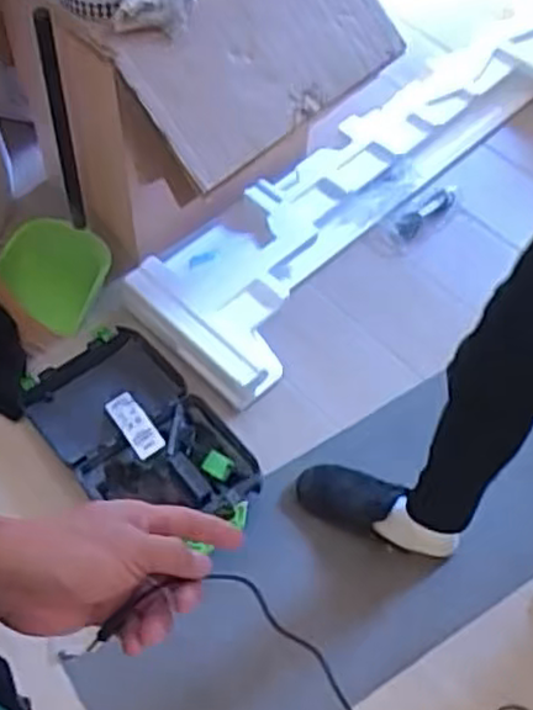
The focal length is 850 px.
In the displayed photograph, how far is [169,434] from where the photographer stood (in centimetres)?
152.9

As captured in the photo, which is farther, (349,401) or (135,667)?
(349,401)

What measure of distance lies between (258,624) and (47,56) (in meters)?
1.020

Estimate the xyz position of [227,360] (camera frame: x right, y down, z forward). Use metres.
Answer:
(-0.074, 0.011, 1.597)

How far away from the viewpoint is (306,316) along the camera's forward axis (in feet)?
5.877

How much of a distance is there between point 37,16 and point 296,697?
3.860 feet

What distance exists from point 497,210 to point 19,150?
1110mm

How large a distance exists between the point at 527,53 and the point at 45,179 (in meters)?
1.163

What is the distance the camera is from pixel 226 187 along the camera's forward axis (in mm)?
1435

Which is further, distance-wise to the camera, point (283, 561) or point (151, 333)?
point (151, 333)

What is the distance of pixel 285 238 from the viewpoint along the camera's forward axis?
1.763 m

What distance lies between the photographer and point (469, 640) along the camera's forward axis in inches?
55.94

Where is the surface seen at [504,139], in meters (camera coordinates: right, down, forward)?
(0.541, -0.493, 2.000)

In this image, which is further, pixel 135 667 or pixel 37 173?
pixel 37 173

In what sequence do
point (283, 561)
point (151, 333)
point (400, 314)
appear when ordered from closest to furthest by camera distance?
point (283, 561)
point (151, 333)
point (400, 314)

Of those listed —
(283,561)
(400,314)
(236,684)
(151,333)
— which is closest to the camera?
(236,684)

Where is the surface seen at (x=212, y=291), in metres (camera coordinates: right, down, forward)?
(-0.107, -0.126, 1.681)

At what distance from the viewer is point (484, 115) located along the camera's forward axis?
198.1 cm

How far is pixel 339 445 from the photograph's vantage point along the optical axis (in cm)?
157.3

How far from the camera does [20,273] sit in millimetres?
1912

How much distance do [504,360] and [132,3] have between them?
802mm

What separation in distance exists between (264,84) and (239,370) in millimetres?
512

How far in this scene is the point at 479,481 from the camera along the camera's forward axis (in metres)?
1.279
